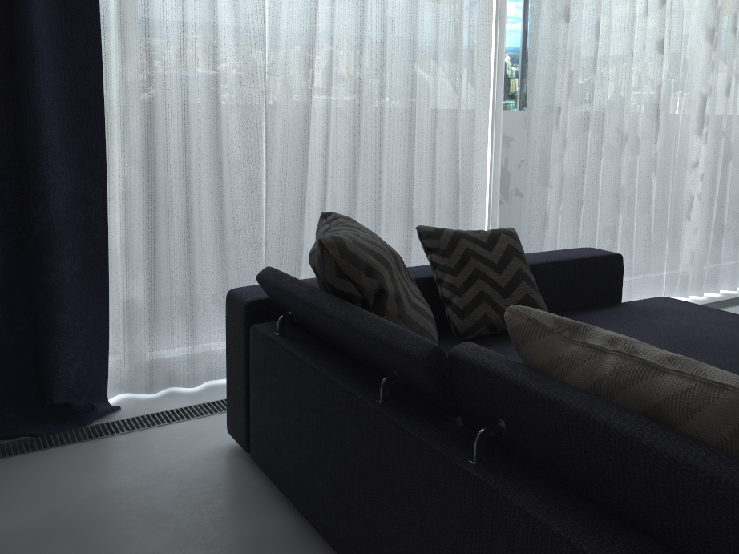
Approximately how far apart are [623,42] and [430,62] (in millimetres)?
1158

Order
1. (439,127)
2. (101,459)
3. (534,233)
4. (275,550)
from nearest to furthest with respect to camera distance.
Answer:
(275,550), (101,459), (439,127), (534,233)

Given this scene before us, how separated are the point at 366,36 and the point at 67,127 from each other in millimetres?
1227

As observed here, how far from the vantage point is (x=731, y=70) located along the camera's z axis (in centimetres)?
394

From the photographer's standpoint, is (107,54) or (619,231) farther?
(619,231)

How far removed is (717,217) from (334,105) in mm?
2619

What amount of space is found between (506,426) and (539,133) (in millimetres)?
2362

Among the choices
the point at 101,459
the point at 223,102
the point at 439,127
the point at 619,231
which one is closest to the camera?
the point at 101,459

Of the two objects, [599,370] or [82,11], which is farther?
[82,11]

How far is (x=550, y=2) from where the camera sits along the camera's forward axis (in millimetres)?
3231

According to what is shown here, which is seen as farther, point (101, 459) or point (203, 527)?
point (101, 459)

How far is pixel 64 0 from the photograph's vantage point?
216 centimetres

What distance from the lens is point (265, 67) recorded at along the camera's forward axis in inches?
102

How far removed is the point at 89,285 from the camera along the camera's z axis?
240 cm

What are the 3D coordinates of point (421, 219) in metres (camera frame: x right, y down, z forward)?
(0.23, -0.26, 3.15)

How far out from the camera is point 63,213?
2281 millimetres

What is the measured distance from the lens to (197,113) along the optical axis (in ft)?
8.33

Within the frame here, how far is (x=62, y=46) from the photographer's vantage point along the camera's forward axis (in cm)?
219

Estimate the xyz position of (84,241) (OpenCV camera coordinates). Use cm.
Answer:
(-95, -12, 235)

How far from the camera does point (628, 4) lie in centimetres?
344

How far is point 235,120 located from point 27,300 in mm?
943

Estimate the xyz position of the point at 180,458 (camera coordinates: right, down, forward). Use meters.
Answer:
(-0.57, 0.54, 2.20)

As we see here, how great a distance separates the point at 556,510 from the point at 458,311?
3.85 ft
